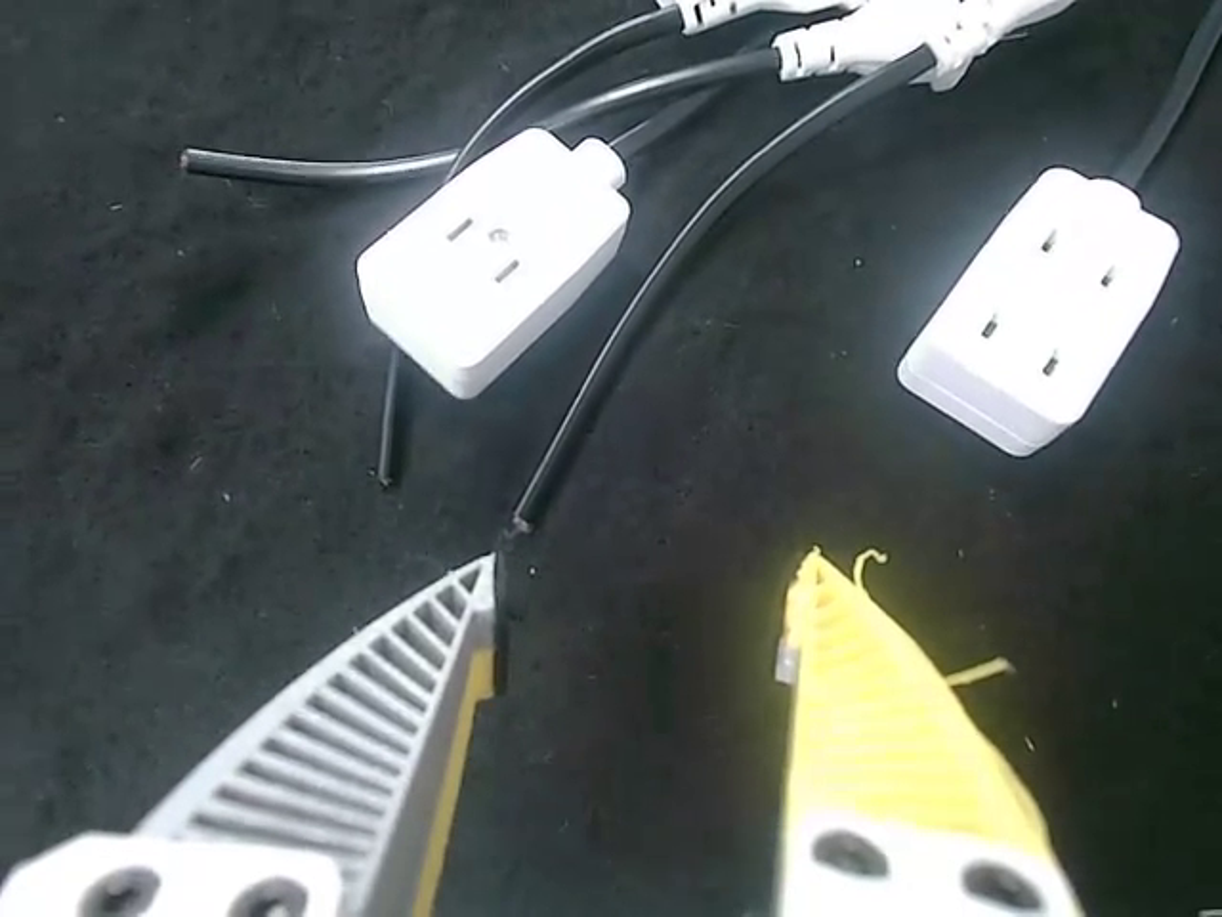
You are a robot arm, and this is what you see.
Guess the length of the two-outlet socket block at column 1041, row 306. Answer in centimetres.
Around 5.3 cm, longest side.

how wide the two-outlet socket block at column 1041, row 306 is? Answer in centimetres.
roughly 2.9 cm

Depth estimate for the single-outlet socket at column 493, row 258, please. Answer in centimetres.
16.2 cm or so.

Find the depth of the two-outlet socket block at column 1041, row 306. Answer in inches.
About 5.9 in from the camera.

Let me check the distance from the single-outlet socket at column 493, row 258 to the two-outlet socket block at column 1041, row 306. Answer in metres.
Best guess: 0.097 m.

